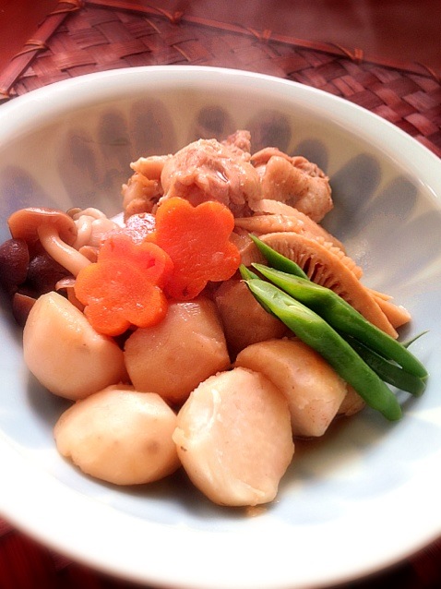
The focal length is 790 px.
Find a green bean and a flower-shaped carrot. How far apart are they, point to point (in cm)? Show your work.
Green bean: pixel (343, 318), depth ~ 25.7 cm
Flower-shaped carrot: pixel (196, 245), depth ~ 27.0 cm
Difference across the image ~ 5.4 cm
Depth difference = 27.0 - 25.7 = 1.3 cm
Straight-line distance = sqrt(difference across the image**2 + depth difference**2) = sqrt(5.4**2 + 1.3**2) = 5.6 cm
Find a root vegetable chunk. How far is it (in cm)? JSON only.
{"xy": [235, 438], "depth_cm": 23.6}
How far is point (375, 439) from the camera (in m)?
0.260
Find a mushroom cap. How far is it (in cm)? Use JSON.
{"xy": [39, 218], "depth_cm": 28.2}
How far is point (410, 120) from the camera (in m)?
0.363
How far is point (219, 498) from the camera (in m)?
0.234
